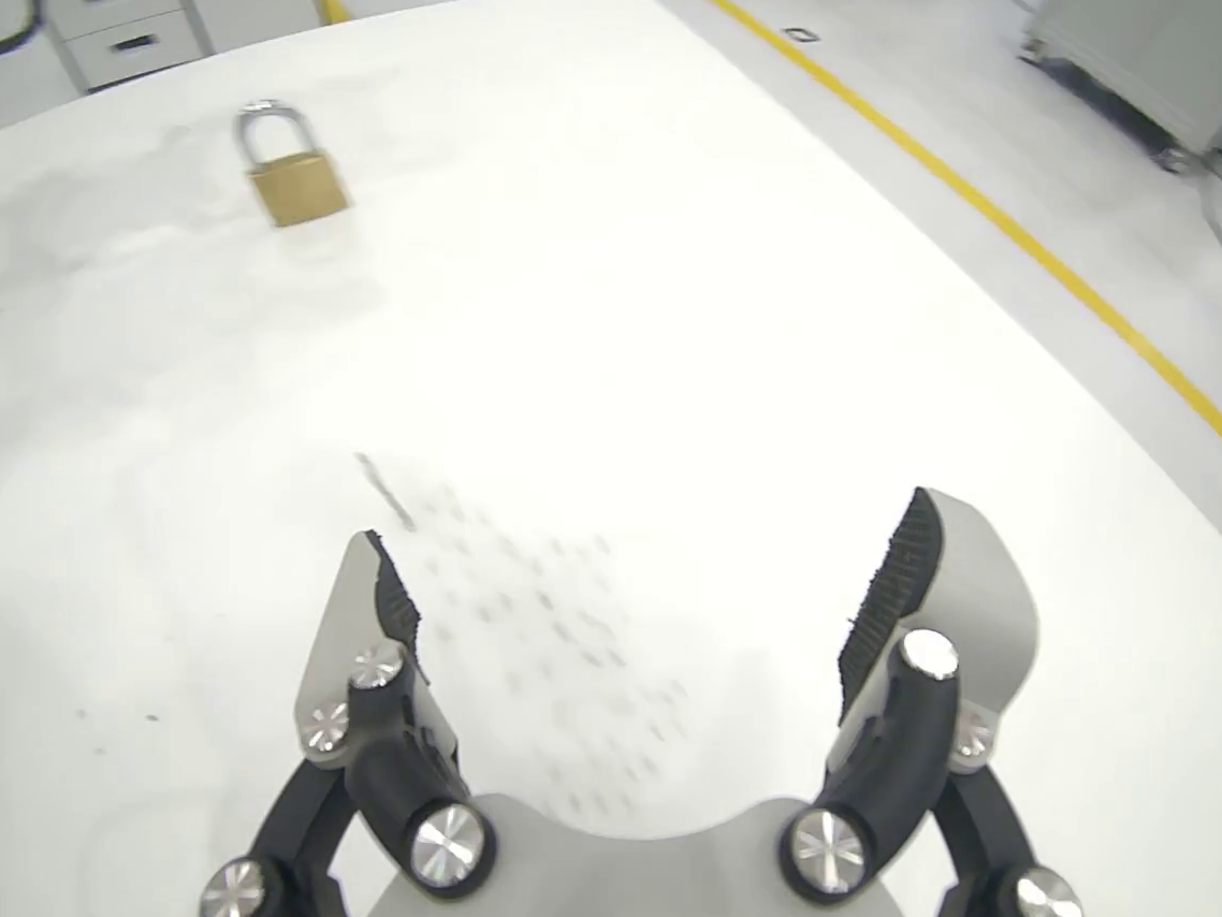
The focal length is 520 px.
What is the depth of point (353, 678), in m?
0.082
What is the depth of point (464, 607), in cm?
20.0
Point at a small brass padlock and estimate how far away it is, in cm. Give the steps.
Position in the image: (299, 188)
Edge pixels: (250, 176), (317, 146)
Size in pixels = √((317 − 250)² + (176 − 146)²) = 73 px
Actual size ≈ 4.0 cm
Depth = focal length × actual size / size in pixels = 520 × 4.0 / 73 = 28.5 cm
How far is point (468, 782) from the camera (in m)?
0.175
